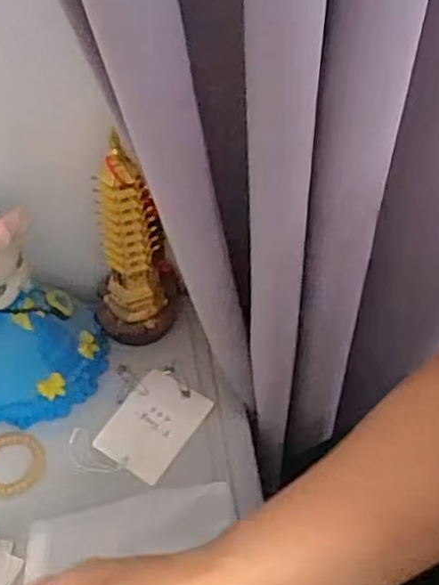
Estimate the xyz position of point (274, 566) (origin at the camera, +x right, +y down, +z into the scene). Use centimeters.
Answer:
(2.5, 12.9, 33.5)

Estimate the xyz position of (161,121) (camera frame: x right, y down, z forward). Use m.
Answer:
(-0.035, -0.100, 0.420)

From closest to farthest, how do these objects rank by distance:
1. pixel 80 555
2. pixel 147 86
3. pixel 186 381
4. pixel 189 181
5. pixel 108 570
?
pixel 108 570
pixel 147 86
pixel 189 181
pixel 80 555
pixel 186 381

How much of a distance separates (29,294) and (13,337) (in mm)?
39

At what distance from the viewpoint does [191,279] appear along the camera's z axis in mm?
525

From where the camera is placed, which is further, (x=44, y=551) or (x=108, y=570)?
(x=44, y=551)

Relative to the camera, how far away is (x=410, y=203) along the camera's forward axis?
51.3 centimetres

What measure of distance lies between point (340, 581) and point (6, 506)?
333 millimetres

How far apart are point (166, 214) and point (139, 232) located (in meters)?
0.111

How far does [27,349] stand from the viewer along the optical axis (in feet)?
1.968

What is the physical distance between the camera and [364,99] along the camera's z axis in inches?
17.61

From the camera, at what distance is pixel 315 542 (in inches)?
13.39

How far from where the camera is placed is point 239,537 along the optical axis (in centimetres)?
34.8

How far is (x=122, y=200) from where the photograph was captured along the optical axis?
0.554 m

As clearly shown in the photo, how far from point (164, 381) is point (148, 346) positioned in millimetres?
42

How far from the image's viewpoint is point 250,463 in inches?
24.64

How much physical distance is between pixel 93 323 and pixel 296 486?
35.1 centimetres

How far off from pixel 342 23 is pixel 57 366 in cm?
36.9

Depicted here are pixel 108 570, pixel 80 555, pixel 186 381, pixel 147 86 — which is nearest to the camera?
pixel 108 570

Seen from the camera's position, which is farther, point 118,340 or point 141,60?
point 118,340

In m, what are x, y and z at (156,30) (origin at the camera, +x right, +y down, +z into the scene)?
(-0.033, -0.134, 0.367)

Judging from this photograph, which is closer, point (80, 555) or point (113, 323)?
point (80, 555)

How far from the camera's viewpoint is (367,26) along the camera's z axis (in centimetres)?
39.4
